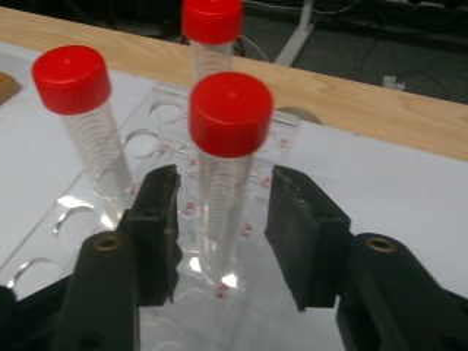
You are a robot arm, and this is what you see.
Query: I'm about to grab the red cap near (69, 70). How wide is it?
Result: 1.9 cm
